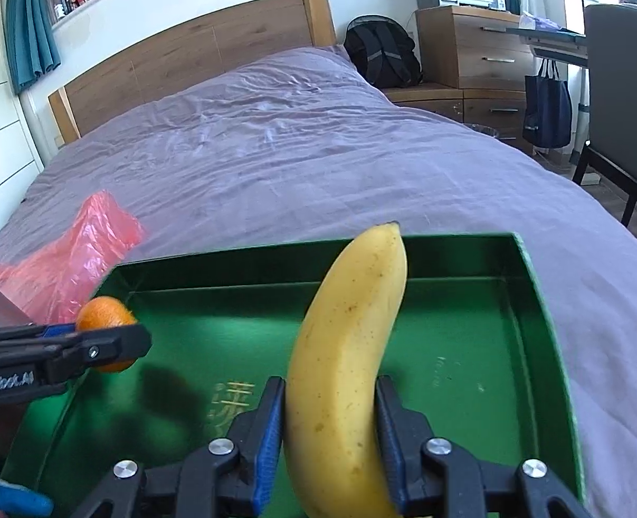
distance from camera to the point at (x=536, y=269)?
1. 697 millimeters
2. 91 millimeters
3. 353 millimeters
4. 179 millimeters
4. 179 millimeters
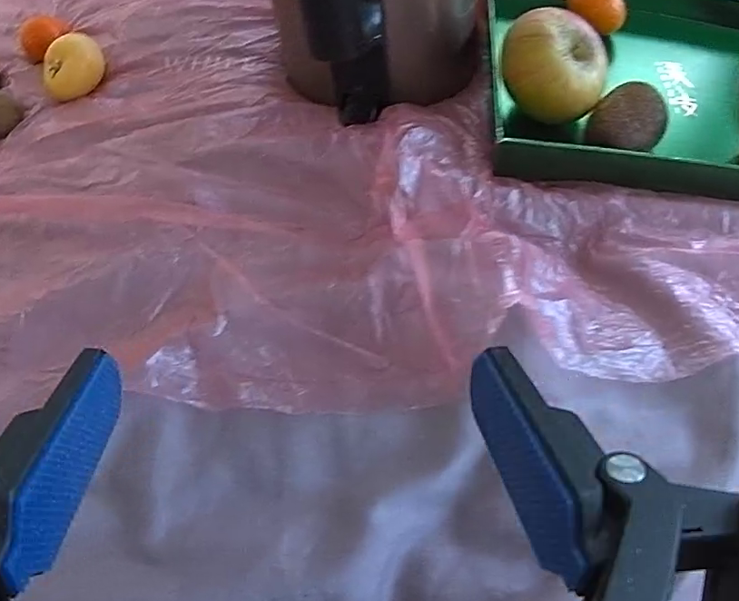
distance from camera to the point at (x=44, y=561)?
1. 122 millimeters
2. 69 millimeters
2. 69 millimeters
